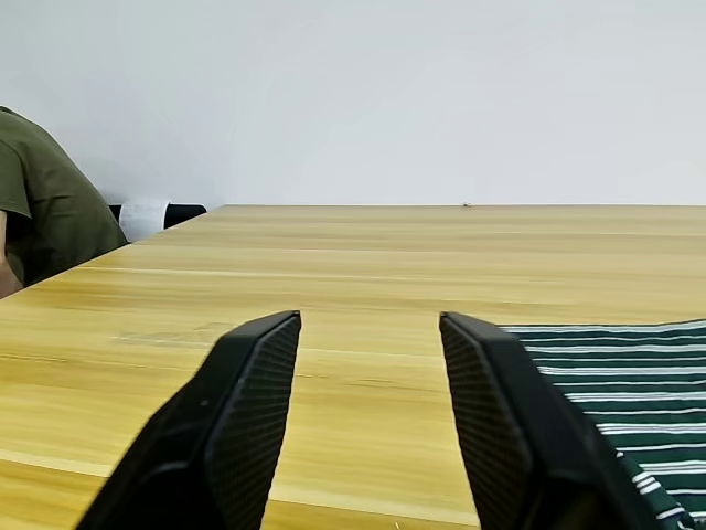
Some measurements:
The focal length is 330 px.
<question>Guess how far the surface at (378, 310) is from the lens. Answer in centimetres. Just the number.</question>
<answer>43</answer>
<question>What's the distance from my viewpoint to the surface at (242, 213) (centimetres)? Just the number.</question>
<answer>87</answer>
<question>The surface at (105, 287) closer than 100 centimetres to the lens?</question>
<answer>Yep.</answer>
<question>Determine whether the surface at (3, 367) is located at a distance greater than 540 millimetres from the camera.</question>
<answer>Nope.</answer>
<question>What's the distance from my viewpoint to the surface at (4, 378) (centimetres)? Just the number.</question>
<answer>33</answer>
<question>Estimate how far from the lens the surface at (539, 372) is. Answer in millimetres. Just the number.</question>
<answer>65</answer>
